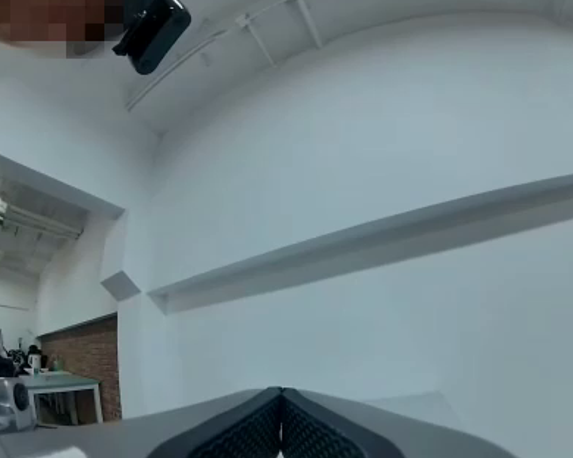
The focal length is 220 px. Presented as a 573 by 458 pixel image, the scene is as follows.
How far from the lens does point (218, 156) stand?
4.919 feet

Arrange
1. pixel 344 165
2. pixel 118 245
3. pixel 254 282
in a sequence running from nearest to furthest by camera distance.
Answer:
pixel 344 165
pixel 254 282
pixel 118 245

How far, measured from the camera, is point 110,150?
1.556 m

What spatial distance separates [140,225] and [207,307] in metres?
0.875

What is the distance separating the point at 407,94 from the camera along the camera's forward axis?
3.403 ft

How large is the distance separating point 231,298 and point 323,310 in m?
0.557

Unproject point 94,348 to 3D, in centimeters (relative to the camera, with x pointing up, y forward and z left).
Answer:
(-124.0, 181.3, 223.0)

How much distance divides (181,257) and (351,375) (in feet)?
3.816

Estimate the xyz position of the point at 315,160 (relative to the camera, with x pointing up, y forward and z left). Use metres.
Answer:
(0.342, 1.112, -0.140)

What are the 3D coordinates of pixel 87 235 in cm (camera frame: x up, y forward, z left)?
(4.8, 253.8, 278.2)

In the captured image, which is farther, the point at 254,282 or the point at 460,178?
the point at 254,282

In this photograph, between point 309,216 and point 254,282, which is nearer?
point 309,216

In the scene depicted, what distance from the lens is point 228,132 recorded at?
1.557 meters

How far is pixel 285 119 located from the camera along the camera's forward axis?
133.5 centimetres

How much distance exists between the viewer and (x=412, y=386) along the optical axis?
2.189 ft

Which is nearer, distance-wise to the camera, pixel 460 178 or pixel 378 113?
pixel 460 178

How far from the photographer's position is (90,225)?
8.521 feet

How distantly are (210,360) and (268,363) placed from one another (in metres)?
0.404

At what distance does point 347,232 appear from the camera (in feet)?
3.102

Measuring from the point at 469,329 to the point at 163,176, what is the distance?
7.360 ft

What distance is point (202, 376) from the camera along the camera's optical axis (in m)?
1.101

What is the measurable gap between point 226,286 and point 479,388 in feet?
4.435

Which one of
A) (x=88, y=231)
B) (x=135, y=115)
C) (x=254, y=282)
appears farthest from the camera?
(x=88, y=231)
